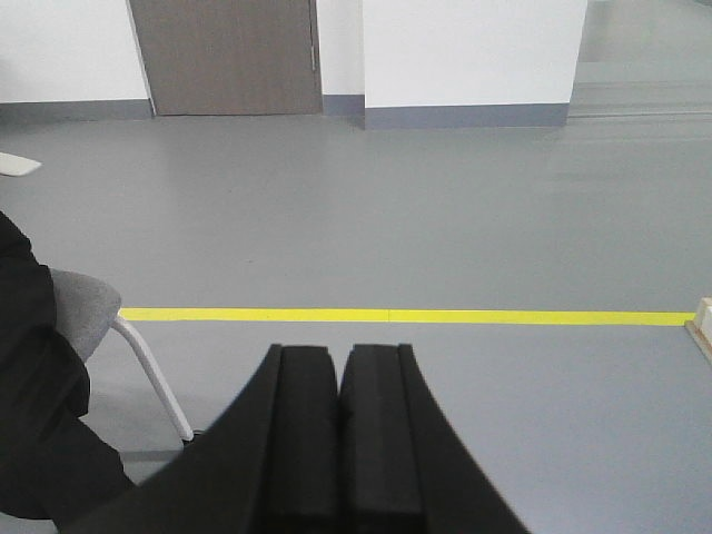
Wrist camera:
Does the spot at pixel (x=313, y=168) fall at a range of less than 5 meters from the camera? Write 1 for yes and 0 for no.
1
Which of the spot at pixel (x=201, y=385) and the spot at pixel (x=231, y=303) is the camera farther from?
the spot at pixel (x=231, y=303)
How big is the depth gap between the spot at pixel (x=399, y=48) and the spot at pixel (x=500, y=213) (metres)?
0.55 meters
